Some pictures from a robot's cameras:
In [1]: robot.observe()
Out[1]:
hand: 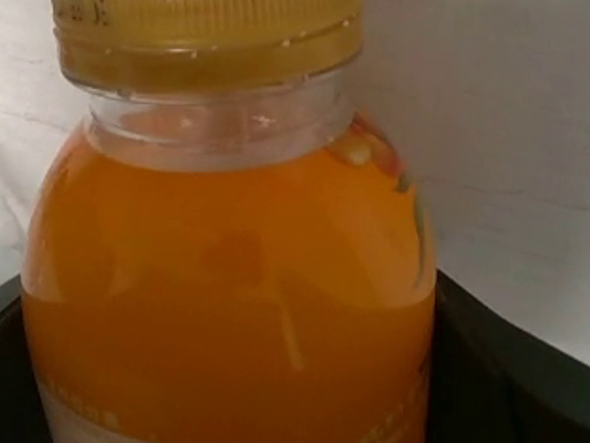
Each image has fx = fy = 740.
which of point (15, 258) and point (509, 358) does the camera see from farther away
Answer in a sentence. From the camera's viewpoint, the farther of point (15, 258) and point (509, 358) is point (15, 258).
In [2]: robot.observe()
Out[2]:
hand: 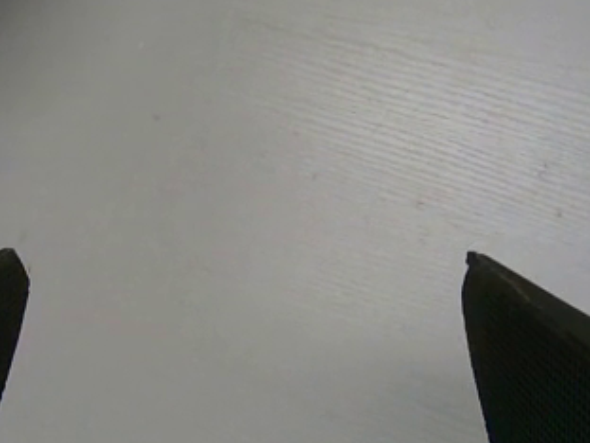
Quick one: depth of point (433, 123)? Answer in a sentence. Looking through the camera, point (433, 123) is about 44.0 cm away.
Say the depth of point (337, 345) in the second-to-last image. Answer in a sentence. Point (337, 345) in the second-to-last image appears at a camera distance of 9.5 cm.
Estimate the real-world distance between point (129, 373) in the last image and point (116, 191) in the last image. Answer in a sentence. Point (116, 191) in the last image lies at a distance from point (129, 373) in the last image of about 11.8 cm.
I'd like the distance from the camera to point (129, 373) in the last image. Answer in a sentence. From the lens, point (129, 373) in the last image is about 46.8 cm away.
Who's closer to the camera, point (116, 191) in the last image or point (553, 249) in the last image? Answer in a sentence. Comparing point (116, 191) in the last image and point (553, 249) in the last image, the smaller distance from the camera belongs to point (553, 249) in the last image.
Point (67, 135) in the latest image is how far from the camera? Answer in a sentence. The distance from the camera to point (67, 135) in the latest image comes out to 50.4 cm.
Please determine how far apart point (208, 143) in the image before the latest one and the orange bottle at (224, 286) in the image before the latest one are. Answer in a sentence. Measured point to point, point (208, 143) in the image before the latest one and the orange bottle at (224, 286) in the image before the latest one are 1.8 cm apart.
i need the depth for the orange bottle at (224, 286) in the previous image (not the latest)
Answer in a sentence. The scene depth at the orange bottle at (224, 286) in the previous image (not the latest) is 9.0 cm.
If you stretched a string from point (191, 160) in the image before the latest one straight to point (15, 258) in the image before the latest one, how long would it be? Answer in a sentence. In the real scene, point (191, 160) in the image before the latest one and point (15, 258) in the image before the latest one are separated by 9.7 cm, point to point.
